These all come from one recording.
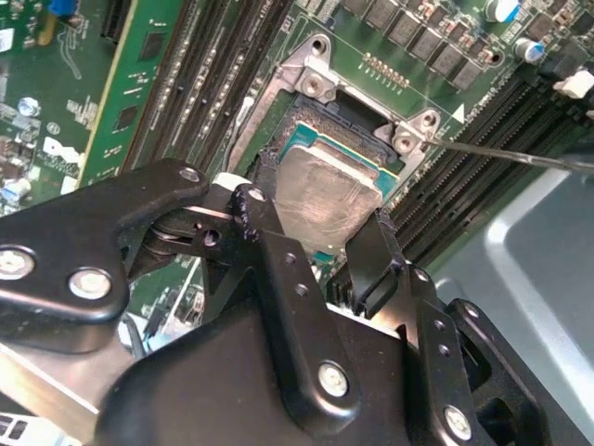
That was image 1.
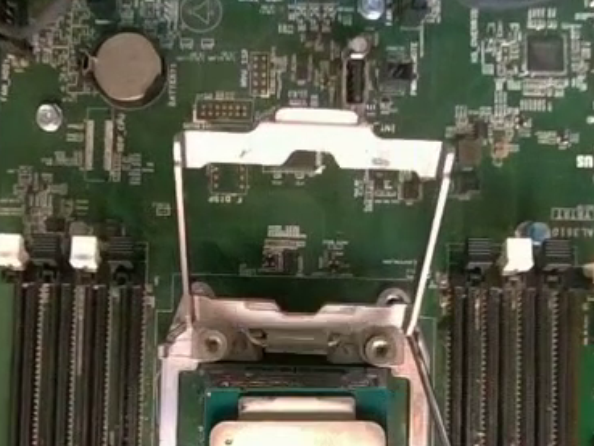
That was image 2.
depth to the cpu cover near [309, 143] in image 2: 14 cm
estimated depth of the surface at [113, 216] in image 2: 18 cm
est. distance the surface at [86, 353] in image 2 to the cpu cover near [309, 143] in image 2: 9 cm
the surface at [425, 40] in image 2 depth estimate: 19 cm
